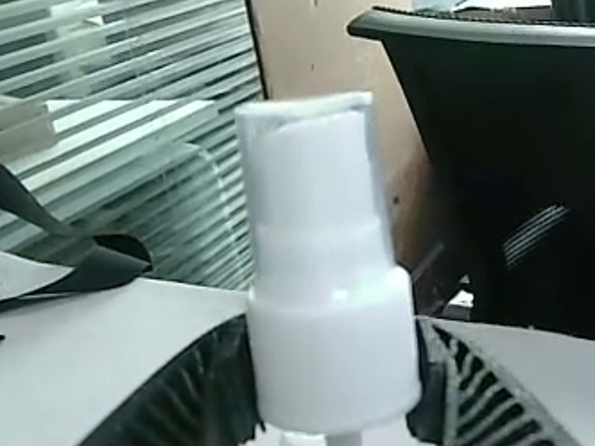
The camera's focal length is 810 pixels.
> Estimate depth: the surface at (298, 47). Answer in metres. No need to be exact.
1.11 metres
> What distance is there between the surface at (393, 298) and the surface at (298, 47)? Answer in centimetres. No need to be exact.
102 centimetres
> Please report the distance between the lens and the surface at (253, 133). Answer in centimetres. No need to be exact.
12 centimetres
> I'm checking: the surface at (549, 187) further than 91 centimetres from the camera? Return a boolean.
False
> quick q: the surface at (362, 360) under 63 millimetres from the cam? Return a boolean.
False
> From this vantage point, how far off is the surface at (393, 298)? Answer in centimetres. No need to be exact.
12 centimetres
